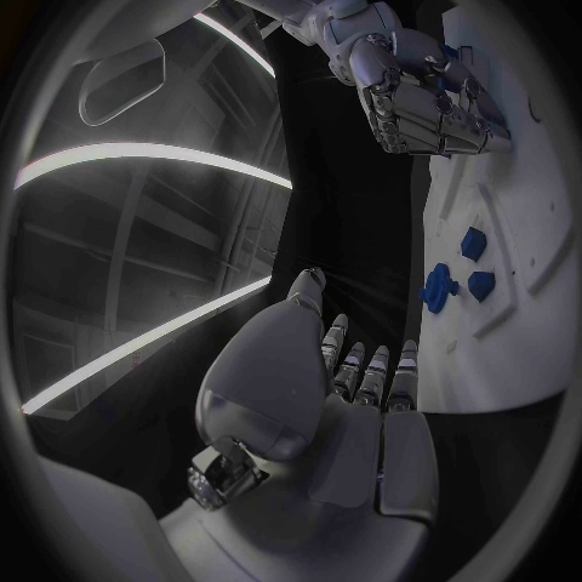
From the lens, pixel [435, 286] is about 163 mm away.
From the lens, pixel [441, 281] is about 153 mm away.
